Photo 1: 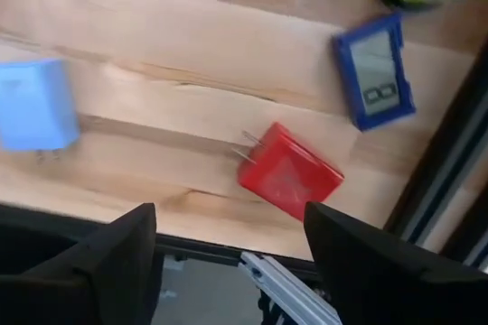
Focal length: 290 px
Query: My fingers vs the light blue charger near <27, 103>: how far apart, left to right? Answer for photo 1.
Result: Left by 12 cm
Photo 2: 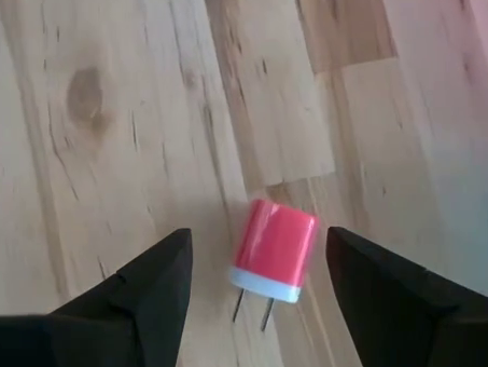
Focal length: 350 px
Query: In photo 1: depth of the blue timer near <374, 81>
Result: 19 cm
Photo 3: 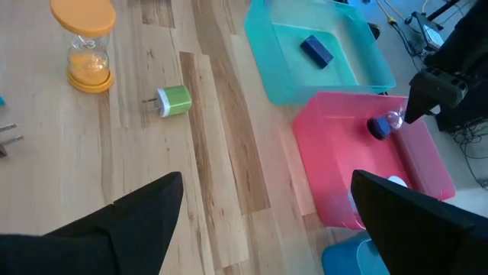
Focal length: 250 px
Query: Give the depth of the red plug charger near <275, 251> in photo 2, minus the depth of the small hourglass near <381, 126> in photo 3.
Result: -30 cm
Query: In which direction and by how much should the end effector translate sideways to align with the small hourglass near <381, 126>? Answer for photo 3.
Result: Right by 23 cm
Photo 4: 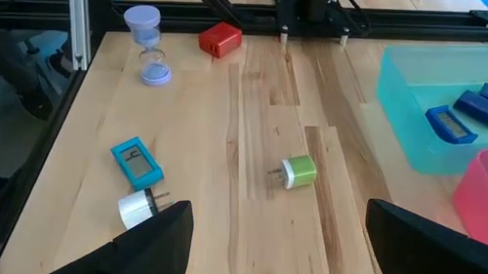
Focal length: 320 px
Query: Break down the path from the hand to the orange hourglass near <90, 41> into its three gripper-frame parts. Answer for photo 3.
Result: Left by 15 cm, up by 6 cm, forward by 13 cm
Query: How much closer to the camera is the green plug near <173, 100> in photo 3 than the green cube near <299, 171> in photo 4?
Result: 7 cm
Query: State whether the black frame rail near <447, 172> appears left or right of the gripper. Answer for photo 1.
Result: Right
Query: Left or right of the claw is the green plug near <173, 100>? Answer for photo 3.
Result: Left
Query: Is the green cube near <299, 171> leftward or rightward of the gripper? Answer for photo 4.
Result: Right
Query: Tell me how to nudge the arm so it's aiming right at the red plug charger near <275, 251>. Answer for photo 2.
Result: Right by 1 cm, down by 2 cm
